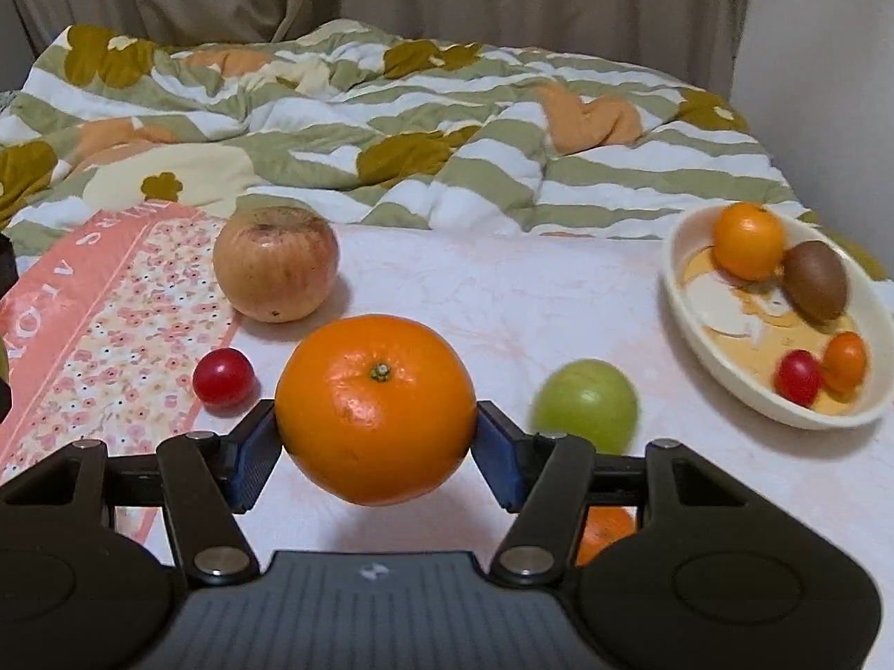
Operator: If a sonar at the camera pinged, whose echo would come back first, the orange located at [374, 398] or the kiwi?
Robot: the orange
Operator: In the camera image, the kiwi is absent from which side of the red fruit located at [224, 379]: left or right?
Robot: left
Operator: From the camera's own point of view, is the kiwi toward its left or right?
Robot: right
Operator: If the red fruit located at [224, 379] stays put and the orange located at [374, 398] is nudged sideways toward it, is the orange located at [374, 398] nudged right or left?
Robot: left
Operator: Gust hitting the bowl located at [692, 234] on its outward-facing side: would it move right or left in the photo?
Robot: left
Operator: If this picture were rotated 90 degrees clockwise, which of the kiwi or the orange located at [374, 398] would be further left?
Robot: the orange
